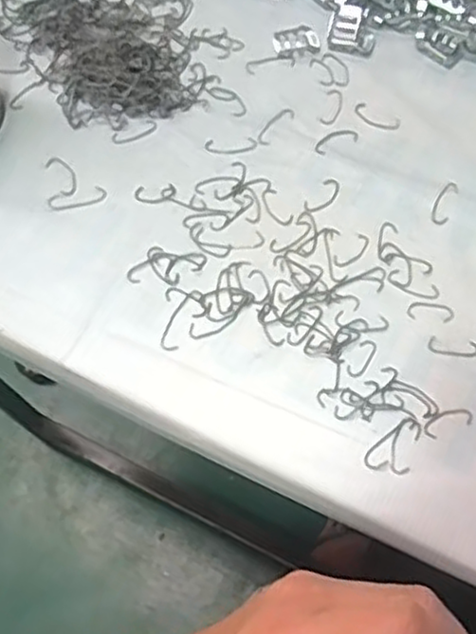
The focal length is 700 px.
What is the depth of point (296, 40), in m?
0.602
